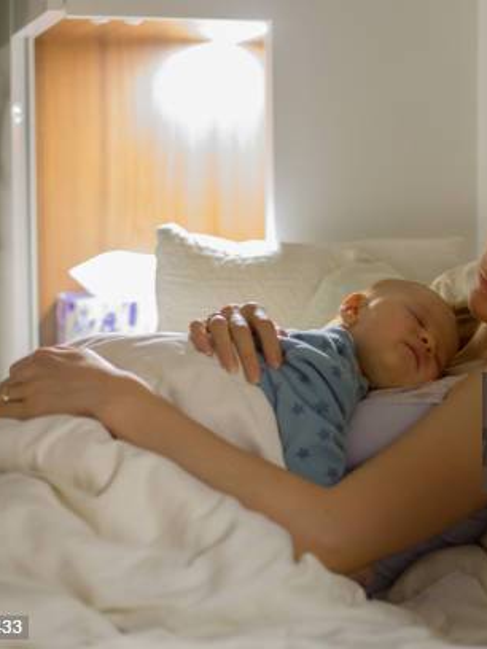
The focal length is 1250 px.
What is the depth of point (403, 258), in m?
2.822
